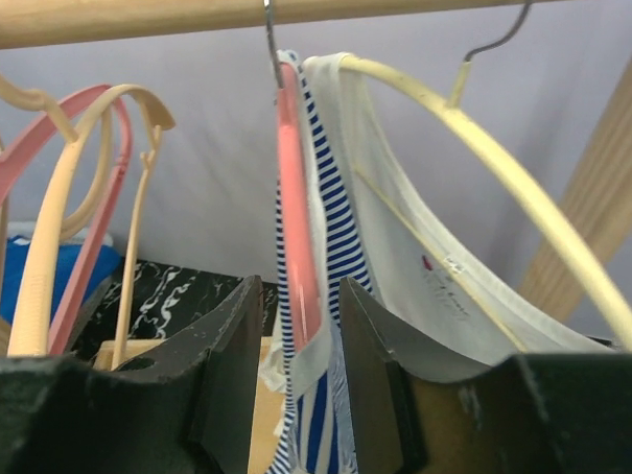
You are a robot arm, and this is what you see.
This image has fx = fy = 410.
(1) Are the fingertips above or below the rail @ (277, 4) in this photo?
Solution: In the photo, the fingertips are below the rail @ (277, 4).
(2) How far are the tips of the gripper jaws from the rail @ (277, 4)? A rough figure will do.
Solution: 11 cm from the fingertips.
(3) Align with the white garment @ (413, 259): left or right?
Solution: Right for the white garment @ (413, 259).
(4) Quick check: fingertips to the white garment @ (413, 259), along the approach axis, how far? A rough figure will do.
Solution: 11 cm in the pointing direction.
